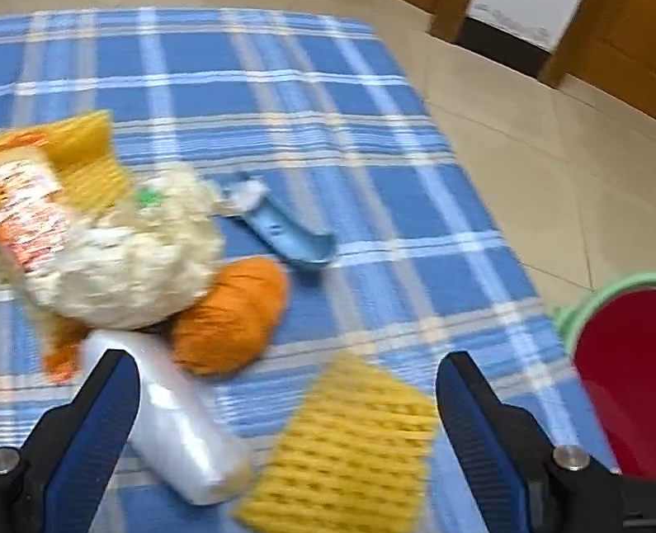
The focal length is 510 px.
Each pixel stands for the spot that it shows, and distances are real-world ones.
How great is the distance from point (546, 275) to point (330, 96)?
933 mm

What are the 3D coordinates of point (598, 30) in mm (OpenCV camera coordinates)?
(1107, -912, 1670)

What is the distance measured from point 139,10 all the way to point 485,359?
1.129ft

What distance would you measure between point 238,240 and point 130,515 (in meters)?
0.132

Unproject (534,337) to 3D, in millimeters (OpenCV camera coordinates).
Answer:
(106, 37, 244)

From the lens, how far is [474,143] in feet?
4.346

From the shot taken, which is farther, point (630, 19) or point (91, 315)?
point (630, 19)

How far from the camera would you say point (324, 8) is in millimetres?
1595

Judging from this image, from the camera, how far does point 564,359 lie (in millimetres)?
241

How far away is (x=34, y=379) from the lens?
17.1 centimetres

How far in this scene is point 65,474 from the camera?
71 mm

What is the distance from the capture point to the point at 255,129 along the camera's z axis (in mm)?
285

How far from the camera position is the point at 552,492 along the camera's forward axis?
73 mm

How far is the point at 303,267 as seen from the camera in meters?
0.226

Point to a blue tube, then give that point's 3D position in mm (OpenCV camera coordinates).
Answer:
(284, 237), at (-20, -14, 237)

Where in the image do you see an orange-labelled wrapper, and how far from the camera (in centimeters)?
(20, 200), 17.5 centimeters

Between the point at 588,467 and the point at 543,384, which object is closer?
the point at 588,467

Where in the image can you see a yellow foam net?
(342, 472)

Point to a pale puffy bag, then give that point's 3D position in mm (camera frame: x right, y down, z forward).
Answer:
(119,257), at (-63, -2, 144)

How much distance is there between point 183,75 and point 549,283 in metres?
1.000

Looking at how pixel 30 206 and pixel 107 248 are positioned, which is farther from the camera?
pixel 30 206

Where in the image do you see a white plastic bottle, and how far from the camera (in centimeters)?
(185, 431), 14.6 centimeters
